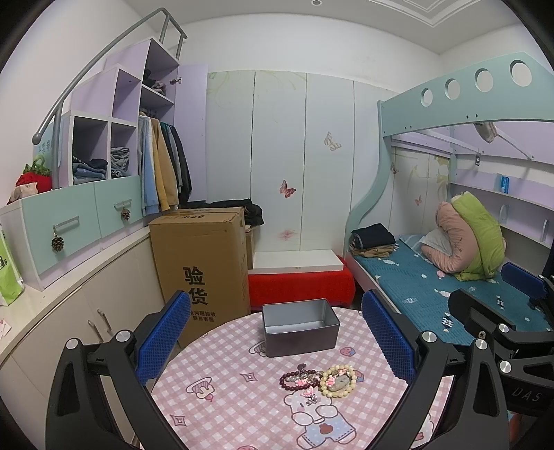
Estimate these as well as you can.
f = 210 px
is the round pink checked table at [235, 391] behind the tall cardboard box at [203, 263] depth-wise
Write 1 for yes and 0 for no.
0

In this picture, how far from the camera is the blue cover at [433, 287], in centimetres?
102.5 centimetres, roughly.

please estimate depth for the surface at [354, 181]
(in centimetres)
The surface at [354, 181] sits about 162.6 centimetres away.

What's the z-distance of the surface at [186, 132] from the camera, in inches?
Looks like 53.9 inches.

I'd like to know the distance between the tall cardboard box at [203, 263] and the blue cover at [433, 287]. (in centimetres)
Just about 131.8 centimetres.

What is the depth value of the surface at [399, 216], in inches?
It's 67.4 inches away.

